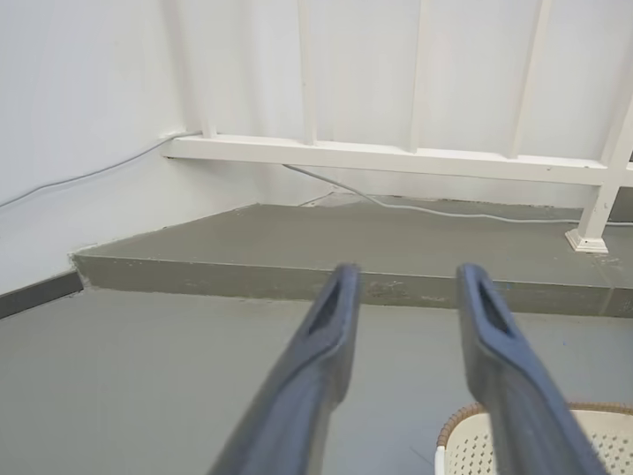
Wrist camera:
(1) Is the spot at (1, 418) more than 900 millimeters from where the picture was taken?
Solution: no
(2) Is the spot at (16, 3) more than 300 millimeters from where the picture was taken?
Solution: yes
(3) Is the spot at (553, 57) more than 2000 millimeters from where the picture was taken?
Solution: no
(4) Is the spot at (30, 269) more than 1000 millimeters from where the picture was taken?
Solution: no
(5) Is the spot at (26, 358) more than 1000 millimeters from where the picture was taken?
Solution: no
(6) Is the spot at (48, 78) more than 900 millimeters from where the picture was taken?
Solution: no
